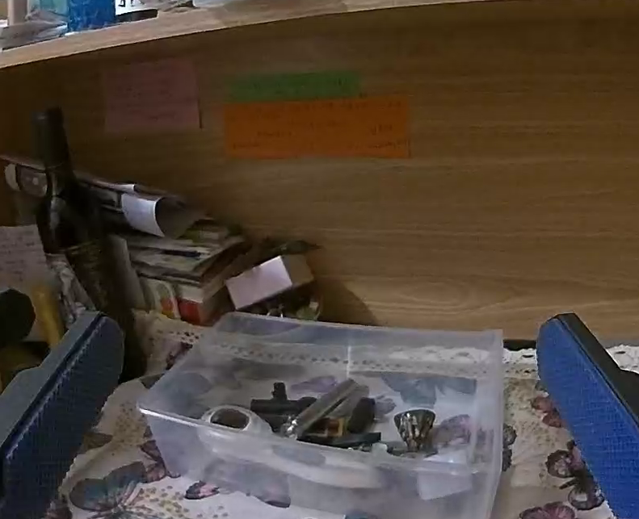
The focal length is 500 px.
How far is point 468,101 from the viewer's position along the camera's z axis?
0.450 meters

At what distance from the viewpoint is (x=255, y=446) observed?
1.050 feet

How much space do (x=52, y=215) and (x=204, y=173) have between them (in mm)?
198

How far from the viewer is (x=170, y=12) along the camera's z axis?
29.7 centimetres

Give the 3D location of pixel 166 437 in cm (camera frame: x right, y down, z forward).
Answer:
(-11.6, 13.9, 35.3)

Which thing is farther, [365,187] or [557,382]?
[365,187]

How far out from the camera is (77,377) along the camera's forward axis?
3.70 inches

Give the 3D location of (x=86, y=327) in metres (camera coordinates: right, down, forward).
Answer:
(-0.051, 0.016, 0.102)

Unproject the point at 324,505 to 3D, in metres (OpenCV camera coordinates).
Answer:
(0.003, 0.178, 0.329)

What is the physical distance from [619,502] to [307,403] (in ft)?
1.217

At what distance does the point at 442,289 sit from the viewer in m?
0.537

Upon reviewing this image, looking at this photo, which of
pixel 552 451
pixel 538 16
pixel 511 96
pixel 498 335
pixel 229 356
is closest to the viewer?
pixel 538 16

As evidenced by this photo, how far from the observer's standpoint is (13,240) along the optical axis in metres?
0.496

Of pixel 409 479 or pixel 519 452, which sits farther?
pixel 519 452

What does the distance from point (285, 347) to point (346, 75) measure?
28.1cm

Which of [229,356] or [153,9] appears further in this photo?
[229,356]

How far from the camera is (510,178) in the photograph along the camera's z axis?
0.468 meters

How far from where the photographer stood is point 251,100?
20.44 inches

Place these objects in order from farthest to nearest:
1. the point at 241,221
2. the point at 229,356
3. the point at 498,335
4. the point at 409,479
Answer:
the point at 241,221, the point at 229,356, the point at 498,335, the point at 409,479

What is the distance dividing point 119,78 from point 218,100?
14.6 cm

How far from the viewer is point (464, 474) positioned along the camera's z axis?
27.3 cm

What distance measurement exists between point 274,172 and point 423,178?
6.47 inches

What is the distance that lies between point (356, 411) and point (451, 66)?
1.092 ft
